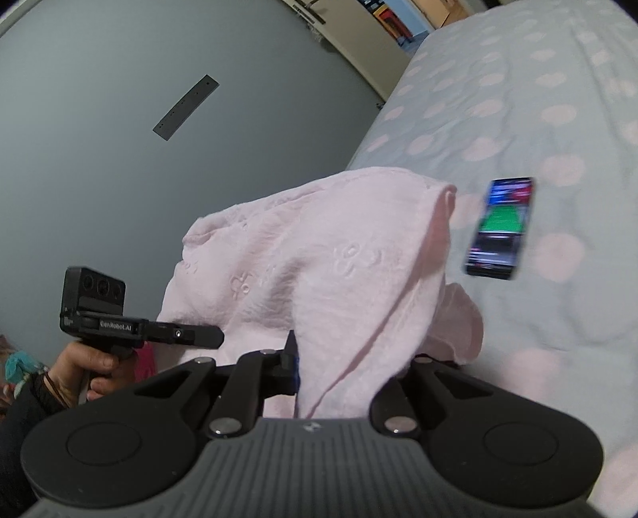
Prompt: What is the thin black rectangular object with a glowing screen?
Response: A smartphone

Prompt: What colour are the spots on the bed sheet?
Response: Pale pink

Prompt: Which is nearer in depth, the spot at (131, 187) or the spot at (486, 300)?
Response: The spot at (486, 300)

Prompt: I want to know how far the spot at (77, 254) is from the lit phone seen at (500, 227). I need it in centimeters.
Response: 145.6 cm

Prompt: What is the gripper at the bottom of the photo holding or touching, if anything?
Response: It is holding a pink cloth that looks like a towel.

